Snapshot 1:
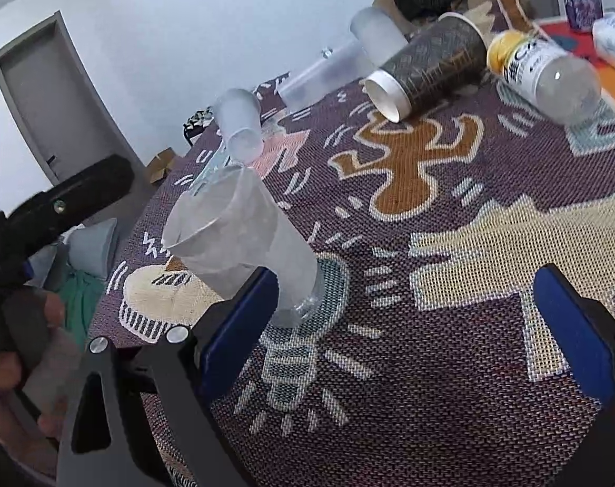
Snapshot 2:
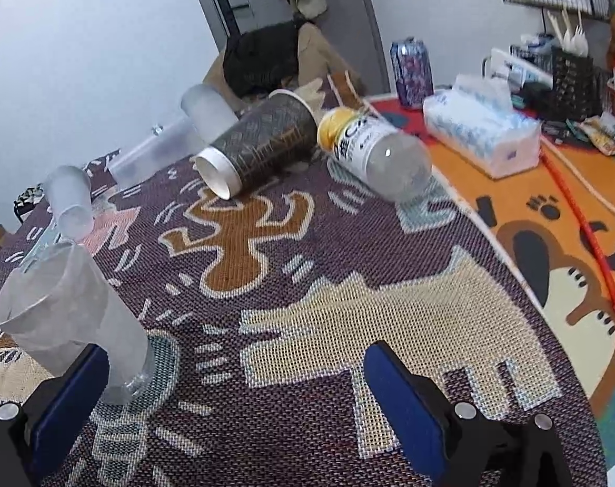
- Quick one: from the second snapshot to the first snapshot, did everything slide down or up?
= up
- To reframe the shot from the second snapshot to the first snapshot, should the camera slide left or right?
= left
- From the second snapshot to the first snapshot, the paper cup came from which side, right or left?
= left
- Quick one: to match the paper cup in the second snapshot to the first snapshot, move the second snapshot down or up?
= up
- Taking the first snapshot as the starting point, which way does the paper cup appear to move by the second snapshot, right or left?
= left
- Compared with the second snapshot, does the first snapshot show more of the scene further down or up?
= down
